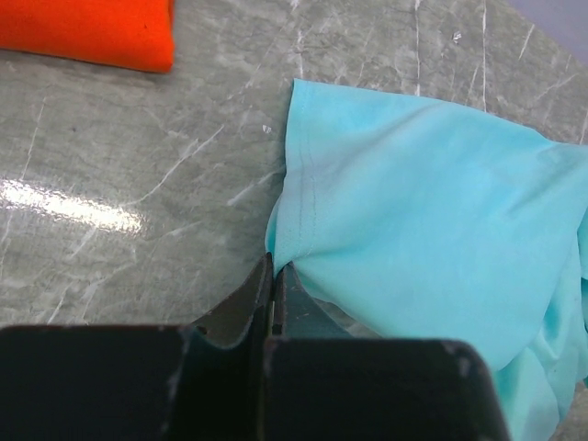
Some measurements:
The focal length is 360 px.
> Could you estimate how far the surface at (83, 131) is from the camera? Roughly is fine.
9 inches
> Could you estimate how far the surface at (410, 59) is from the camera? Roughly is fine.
14 inches
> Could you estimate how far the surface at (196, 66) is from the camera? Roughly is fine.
10 inches
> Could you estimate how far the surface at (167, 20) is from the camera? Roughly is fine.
9 inches
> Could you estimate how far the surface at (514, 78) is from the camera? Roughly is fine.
16 inches
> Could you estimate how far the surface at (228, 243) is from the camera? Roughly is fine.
10 inches
